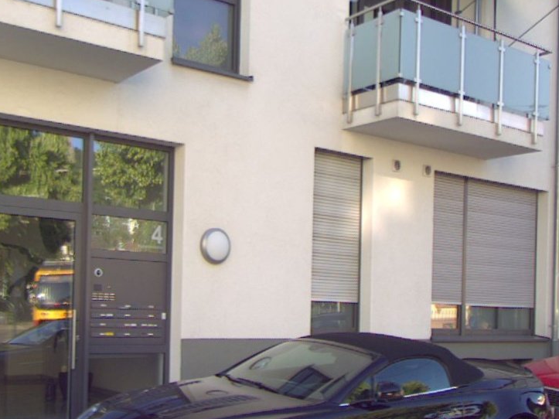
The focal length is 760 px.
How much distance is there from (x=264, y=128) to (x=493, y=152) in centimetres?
461

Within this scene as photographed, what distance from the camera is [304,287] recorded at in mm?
9725

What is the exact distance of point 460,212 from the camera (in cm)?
1215

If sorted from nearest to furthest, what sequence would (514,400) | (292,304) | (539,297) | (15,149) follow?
(514,400) → (292,304) → (15,149) → (539,297)

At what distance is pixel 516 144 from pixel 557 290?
2.60 meters

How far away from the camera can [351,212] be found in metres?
10.7

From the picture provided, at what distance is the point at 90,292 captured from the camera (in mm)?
8061

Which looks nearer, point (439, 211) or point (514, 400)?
point (514, 400)

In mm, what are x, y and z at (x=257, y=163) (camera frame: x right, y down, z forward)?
(-277, -528, 9422)

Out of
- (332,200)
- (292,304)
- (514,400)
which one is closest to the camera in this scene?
(514,400)

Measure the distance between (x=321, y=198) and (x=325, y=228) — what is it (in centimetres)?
39

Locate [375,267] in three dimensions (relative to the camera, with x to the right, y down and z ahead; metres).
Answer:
(1.30, 0.79, 10.64)

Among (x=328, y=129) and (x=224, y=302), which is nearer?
(x=224, y=302)

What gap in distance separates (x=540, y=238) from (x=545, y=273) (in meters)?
0.57

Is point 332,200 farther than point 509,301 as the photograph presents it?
No

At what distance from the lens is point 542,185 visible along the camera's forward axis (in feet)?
43.8

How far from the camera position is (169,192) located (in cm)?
876

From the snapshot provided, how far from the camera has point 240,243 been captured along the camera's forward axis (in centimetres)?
916

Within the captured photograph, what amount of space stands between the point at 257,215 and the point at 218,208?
58 cm

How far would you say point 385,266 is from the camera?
10748mm

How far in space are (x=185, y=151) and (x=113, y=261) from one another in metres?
1.48

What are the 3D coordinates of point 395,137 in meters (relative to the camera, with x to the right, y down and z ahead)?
(1.59, -0.94, 11.06)

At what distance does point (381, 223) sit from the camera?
10785 mm
